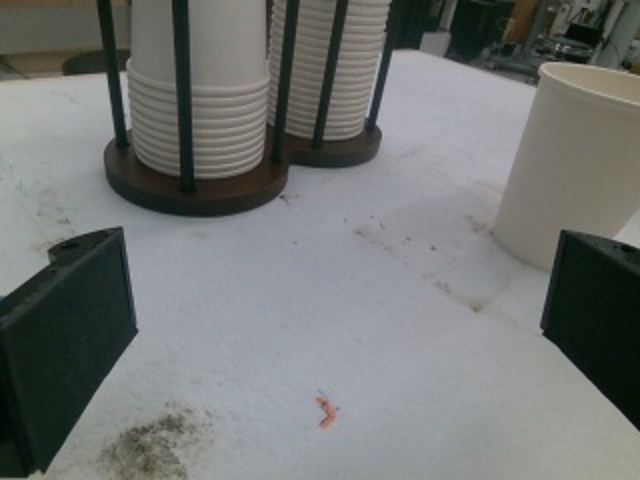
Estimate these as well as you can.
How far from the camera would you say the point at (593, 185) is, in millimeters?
204 mm
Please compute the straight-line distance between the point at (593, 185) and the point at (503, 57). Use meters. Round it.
4.16 m
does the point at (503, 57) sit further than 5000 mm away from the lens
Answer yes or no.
no
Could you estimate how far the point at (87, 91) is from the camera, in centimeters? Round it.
34 cm
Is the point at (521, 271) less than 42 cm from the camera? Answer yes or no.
yes
